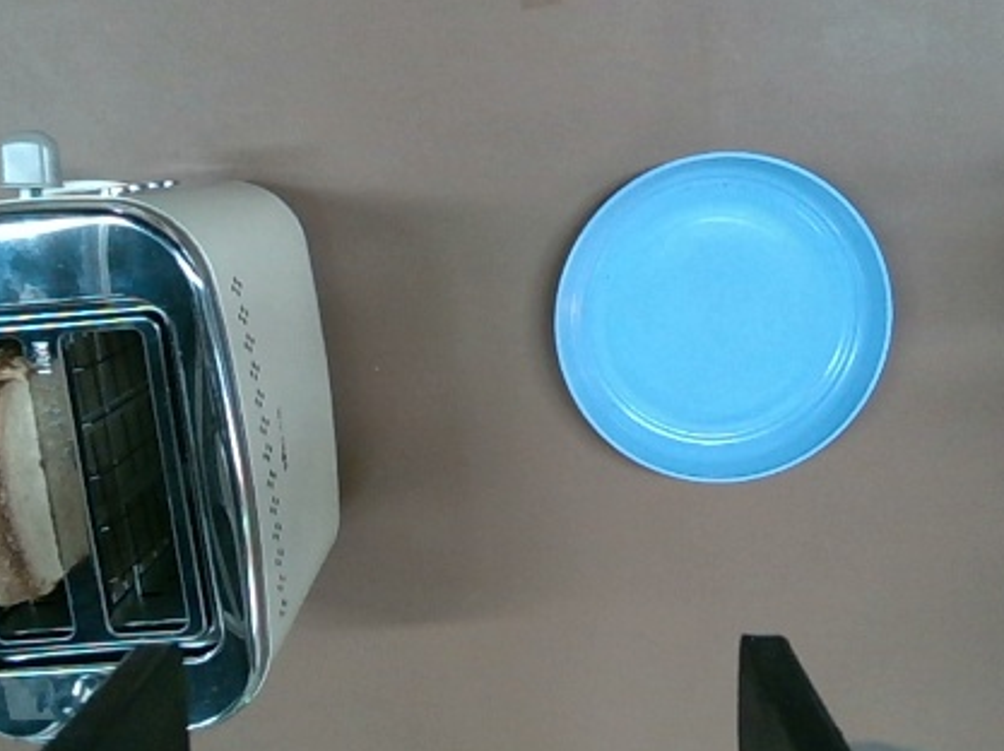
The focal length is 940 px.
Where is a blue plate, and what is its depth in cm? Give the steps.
Pixel: (725, 306)
Opposite edges: (557, 316), (892, 316)
Size in the image = 892 - 557 = 335 px
Physical size ≈ 19.9 cm
Depth = focal length · physical size / size in the image = 940 · 19.9 / 335 = 55.8 cm
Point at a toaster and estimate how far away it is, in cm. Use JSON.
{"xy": [152, 306], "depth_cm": 38.7}
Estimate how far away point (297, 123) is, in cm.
55.5
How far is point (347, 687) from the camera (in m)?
0.62
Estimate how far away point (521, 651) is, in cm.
61.5
